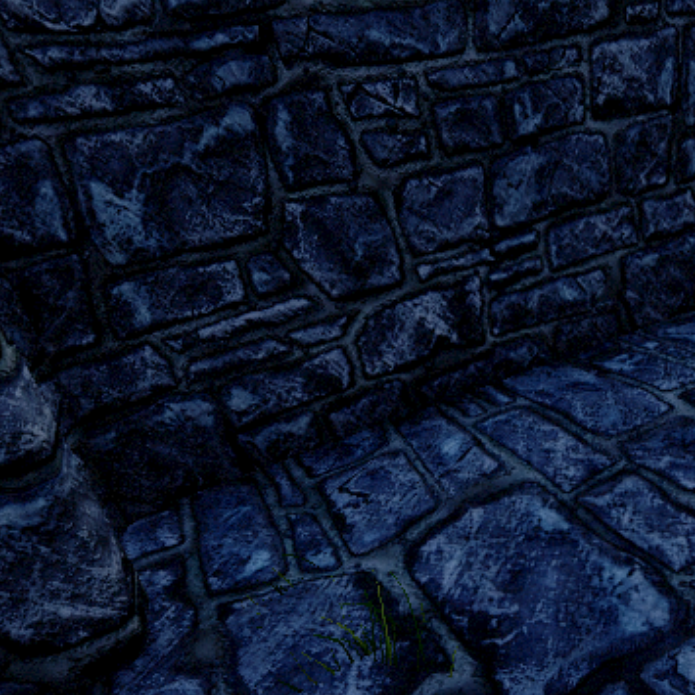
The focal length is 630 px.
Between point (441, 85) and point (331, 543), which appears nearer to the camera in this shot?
point (331, 543)

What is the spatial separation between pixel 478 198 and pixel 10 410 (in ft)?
11.2

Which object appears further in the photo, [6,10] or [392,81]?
[392,81]

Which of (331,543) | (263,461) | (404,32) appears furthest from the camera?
(263,461)

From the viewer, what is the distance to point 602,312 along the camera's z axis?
17.7 feet

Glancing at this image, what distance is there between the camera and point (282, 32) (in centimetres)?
425

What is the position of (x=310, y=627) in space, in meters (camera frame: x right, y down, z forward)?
(-0.17, 1.39, 3.07)

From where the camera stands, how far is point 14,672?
303cm

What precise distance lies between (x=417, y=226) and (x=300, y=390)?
59.5 inches

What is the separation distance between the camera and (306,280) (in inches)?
183

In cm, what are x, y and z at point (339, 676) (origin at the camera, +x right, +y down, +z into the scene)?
(-3, 147, 271)

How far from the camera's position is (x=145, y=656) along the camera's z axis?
10.6 ft

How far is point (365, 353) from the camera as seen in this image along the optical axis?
4880 mm

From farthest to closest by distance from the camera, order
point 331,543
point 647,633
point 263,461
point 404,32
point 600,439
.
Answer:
point 263,461 → point 404,32 → point 600,439 → point 331,543 → point 647,633

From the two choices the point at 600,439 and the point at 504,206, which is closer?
the point at 600,439

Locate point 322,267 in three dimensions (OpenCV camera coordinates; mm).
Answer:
(-146, -555, 4648)

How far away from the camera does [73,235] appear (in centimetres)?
421

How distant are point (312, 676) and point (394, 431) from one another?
233 centimetres

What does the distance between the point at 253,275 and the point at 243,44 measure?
1402mm

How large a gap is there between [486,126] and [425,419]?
7.44 feet

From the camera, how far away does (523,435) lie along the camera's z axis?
427cm

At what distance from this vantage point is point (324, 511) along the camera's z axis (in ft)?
13.3

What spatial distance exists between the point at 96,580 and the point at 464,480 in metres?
2.10
